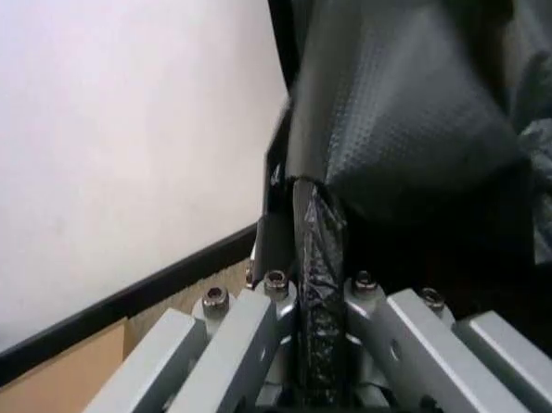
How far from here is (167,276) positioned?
1.799ft

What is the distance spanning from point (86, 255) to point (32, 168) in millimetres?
130

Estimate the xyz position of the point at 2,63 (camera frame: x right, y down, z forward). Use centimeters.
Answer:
(-31.6, -12.4, 34.3)

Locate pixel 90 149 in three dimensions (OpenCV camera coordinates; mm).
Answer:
(-257, -59, 412)

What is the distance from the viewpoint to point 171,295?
1.877 ft

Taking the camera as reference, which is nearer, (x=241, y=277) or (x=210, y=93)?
(x=210, y=93)

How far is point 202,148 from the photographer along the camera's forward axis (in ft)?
1.512

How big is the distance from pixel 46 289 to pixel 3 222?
110 mm

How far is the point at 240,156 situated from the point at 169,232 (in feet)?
0.520

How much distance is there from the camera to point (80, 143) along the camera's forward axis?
40.5cm

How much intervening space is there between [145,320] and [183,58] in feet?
1.176

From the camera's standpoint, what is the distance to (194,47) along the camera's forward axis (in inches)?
15.52

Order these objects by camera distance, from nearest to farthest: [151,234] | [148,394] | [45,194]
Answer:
[148,394], [45,194], [151,234]

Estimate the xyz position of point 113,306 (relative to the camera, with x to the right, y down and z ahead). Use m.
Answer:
(-0.295, 0.136, 0.540)

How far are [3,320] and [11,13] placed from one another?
379mm

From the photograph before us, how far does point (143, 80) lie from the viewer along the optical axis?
39.4 cm

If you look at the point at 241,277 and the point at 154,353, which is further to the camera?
the point at 241,277

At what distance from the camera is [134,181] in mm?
452

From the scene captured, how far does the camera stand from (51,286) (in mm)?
490

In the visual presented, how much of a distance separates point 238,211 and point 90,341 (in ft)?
0.935

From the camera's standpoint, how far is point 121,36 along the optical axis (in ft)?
1.197

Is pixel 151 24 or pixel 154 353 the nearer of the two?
pixel 154 353

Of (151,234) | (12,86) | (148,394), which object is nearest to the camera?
(148,394)
